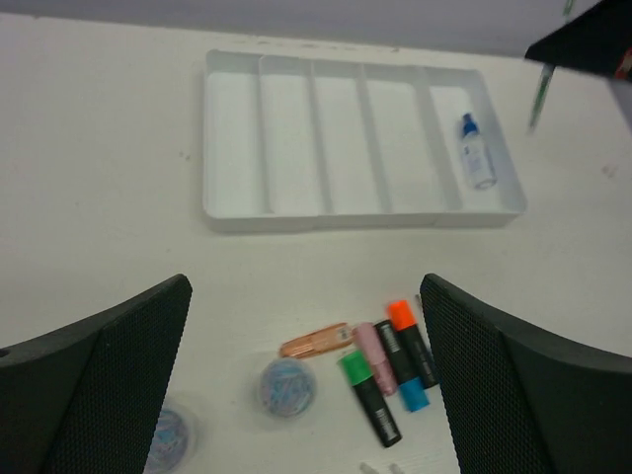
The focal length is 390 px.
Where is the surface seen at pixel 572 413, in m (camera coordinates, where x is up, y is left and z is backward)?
(-0.030, -0.043, -0.066)

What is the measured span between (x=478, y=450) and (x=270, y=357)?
0.357m

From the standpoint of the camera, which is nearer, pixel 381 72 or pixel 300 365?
pixel 300 365

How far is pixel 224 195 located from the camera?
49.6 centimetres

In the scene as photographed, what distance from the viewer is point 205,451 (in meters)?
0.386

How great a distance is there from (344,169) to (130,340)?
0.466m

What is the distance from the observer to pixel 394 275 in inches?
19.79

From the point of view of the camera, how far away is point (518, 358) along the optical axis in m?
0.081

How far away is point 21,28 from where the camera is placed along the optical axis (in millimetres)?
540

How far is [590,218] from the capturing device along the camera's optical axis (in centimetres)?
60.7

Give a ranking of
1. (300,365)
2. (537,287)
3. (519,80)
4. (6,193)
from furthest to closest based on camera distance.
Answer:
(519,80) > (537,287) > (6,193) > (300,365)

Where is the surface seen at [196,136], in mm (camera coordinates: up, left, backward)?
(141, 173, -525)

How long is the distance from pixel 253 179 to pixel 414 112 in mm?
288

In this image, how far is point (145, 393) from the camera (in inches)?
4.33

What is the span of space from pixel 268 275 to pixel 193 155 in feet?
0.634

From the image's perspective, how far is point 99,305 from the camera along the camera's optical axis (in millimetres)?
419

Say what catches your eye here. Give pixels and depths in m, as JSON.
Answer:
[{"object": "pink highlighter", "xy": [370, 346], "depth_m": 0.447}, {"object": "green-capped highlighter", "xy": [370, 400], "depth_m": 0.422}, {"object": "orange-capped highlighter", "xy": [410, 341], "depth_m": 0.457}, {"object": "copper-orange highlighter", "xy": [316, 341], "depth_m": 0.439}]
